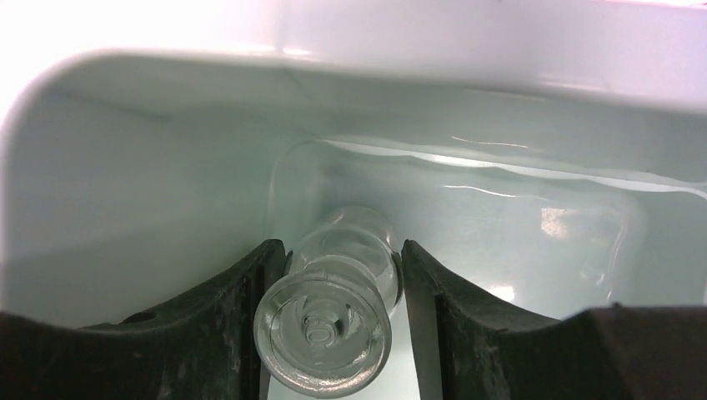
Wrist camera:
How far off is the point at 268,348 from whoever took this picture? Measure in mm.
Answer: 99
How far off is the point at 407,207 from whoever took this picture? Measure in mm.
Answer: 187
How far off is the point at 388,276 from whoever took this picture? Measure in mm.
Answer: 134
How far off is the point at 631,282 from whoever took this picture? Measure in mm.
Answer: 170
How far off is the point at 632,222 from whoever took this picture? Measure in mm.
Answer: 167
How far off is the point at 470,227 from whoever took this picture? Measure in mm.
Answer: 185
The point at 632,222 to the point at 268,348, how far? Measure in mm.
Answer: 170
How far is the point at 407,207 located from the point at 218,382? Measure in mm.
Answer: 128
